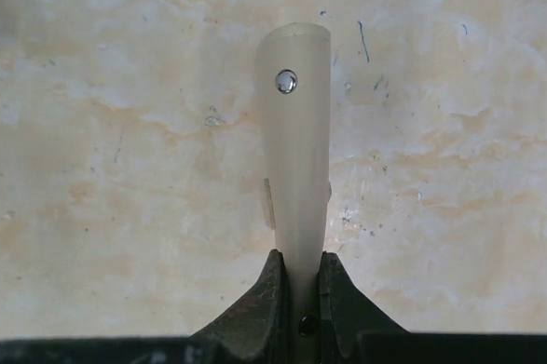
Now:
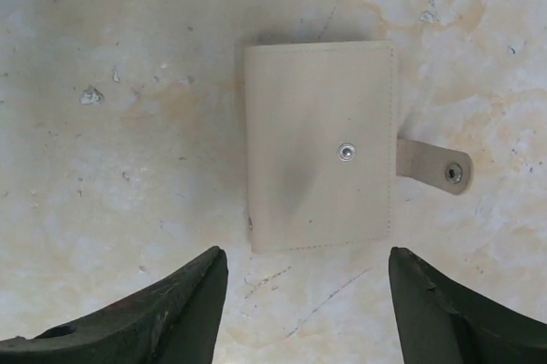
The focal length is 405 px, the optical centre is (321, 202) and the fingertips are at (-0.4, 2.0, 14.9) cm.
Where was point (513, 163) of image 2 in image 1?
[349, 230]
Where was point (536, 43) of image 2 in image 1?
[334, 118]
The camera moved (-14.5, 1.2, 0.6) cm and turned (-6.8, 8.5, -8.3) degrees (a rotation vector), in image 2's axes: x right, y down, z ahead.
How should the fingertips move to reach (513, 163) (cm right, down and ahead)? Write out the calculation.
Match in image 1: (349, 230)
Lens distortion: small
Corrected for the turn = (349, 230) rotated by (6.8, -8.5, 8.3) degrees = (288, 181)
Disparity in x = 288 - 513 = -225 px
Pixels from centre = 288 - 321 = -33 px
Depth = (focal length · move right - pixels from centre · move ahead) / disparity = (405 · (-14.5) - (-33) · 0.6) / (-225) = (-5872.5 - (-19.8)) / (-225) = -5852.7 / (-225) = 26.0 cm
Right of the camera = (x - centre x) · depth / focal length = (513 - 321) · 26.0 / 405 = 12.3 cm
Down from the camera = (y - centre y) · depth / focal length = (163 - 202) · 26.0 / 405 = -2.5 cm
Offset = (right, down, depth) - fingertips = (12.3, -2.5, 26.0) - (-0.4, 2.0, 14.9) = (12.7, -4.5, 11.1) cm
Between the fingers? no
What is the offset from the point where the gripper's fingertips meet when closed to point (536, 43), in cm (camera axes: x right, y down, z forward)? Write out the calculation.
Match in image 1: (334, 118)
Lens distortion: small
Corrected for the turn = (334, 118) rotated by (6.8, -8.5, 8.3) degrees = (289, 64)
Disparity in x = 289 - 536 = -247 px
Pixels from centre = 289 - 321 = -32 px
Depth = (focal length · move right - pixels from centre · move ahead) / disparity = (405 · (-14.5) - (-32) · 0.6) / (-247) = (-5872.5 - (-19.2)) / (-247) = -5853.3 / (-247) = 23.7 cm
Right of the camera ≈ 12.7 cm
Down from the camera ≈ -9.5 cm
Offset = (right, down, depth) - fingertips = (12.7, -9.5, 23.7) - (-0.4, 2.0, 14.9) = (13.1, -11.5, 8.8) cm
Between the fingers? no
